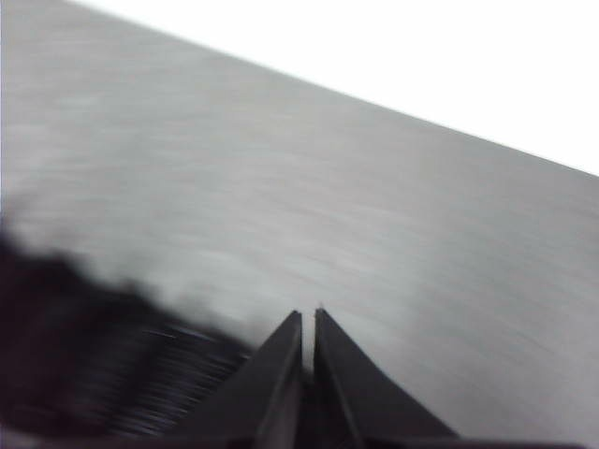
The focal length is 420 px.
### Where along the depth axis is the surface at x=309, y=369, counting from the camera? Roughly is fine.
0.35 metres

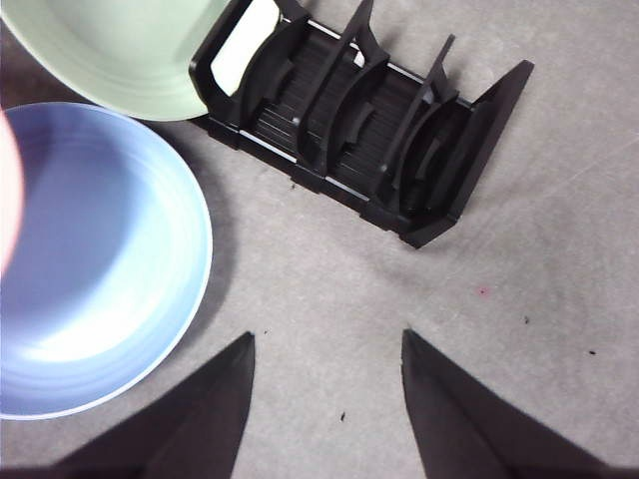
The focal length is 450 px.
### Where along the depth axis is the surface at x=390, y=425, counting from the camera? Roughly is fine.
0.31 metres

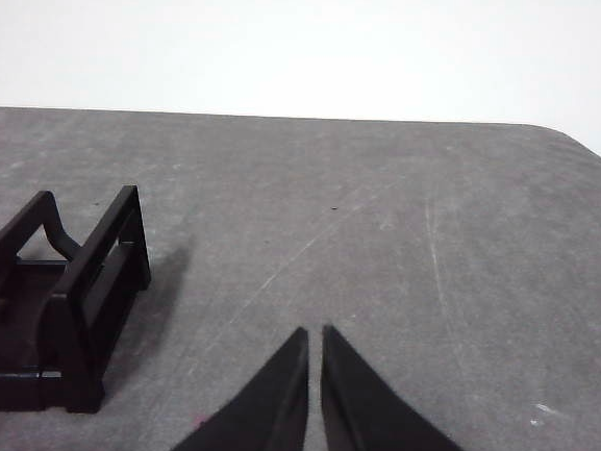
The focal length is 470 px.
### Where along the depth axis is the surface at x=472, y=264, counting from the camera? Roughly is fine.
0.39 metres

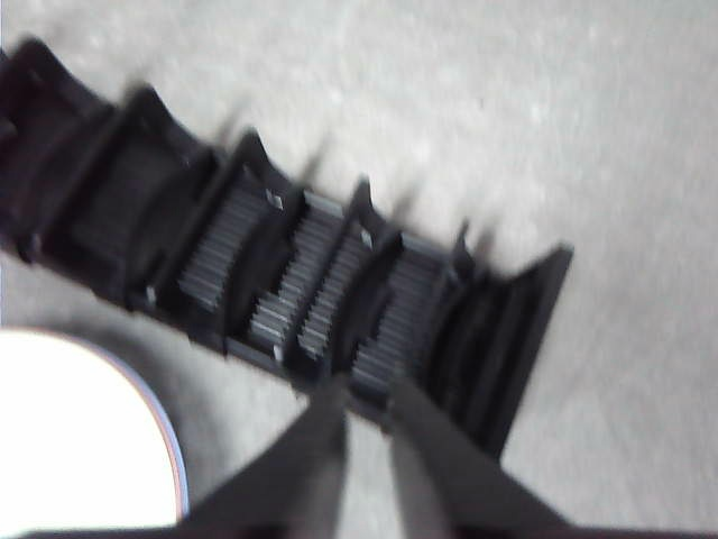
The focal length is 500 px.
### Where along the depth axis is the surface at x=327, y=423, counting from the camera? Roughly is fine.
0.09 metres

